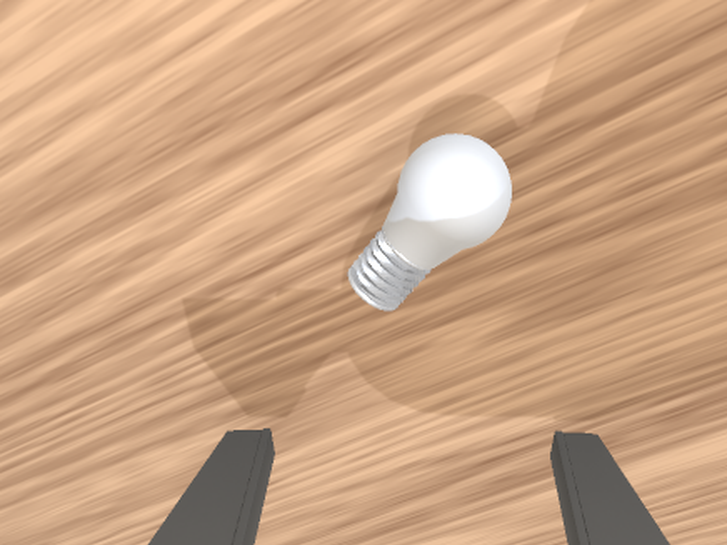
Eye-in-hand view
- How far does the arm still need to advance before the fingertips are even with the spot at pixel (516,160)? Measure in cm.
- 1.0cm.
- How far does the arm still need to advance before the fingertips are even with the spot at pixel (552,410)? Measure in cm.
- 0.9cm.
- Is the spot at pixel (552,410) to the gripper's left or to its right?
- Right.
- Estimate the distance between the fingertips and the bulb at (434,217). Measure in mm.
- 63mm.
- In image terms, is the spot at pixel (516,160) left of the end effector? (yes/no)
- No.
